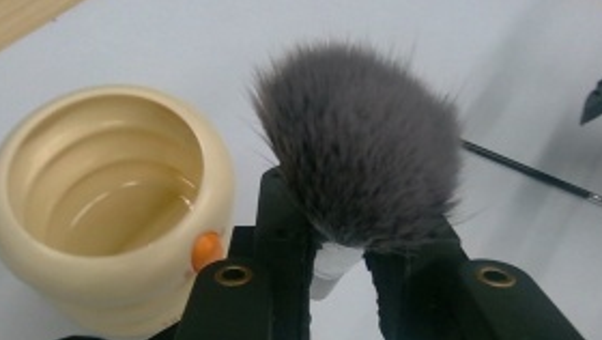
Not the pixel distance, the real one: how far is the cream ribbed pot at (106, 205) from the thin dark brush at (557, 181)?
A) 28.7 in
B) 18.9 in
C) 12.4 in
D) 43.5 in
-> C)
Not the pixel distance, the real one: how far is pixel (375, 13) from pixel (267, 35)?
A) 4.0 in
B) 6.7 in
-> A)
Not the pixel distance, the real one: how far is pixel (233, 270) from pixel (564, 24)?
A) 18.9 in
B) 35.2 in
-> A)
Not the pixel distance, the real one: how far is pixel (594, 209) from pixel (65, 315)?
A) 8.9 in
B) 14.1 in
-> B)
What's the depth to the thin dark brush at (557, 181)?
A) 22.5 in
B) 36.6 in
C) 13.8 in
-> C)
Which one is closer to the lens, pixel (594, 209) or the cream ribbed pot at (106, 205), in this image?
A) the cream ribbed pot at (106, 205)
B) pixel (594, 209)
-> A)
